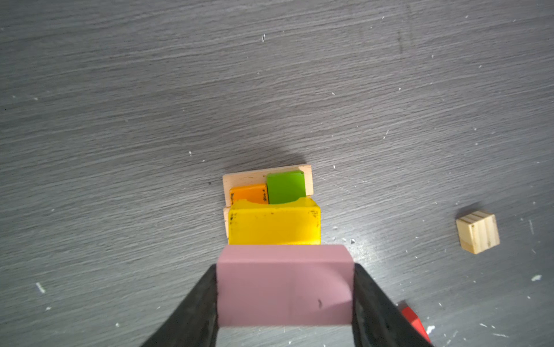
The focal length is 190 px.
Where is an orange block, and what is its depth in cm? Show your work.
Location: (252, 193)
Opposite edges: (230, 194), (267, 193)
Size in pixels = sqrt((267 - 230)^2 + (194 - 193)^2) = 37 px
Actual size: about 2.8 cm
Distance = focal length * actual size / size in pixels = 190 * 2.8 / 37 = 14.4 cm
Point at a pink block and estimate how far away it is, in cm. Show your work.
Location: (281, 284)
Opposite edges: (217, 285), (352, 284)
Size in pixels = sqrt((352 - 217)^2 + (285 - 284)^2) = 135 px
Actual size: about 5.6 cm
Distance = focal length * actual size / size in pixels = 190 * 5.6 / 135 = 7.9 cm
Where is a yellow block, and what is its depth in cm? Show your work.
Location: (287, 223)
Opposite edges: (228, 221), (320, 220)
Size in pixels = sqrt((320 - 228)^2 + (221 - 220)^2) = 92 px
Actual size: about 5.7 cm
Distance = focal length * actual size / size in pixels = 190 * 5.7 / 92 = 11.8 cm
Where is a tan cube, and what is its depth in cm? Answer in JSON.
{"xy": [477, 229], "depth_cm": 18.7}
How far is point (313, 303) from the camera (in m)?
0.08
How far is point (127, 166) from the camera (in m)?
0.16
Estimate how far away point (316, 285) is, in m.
0.08
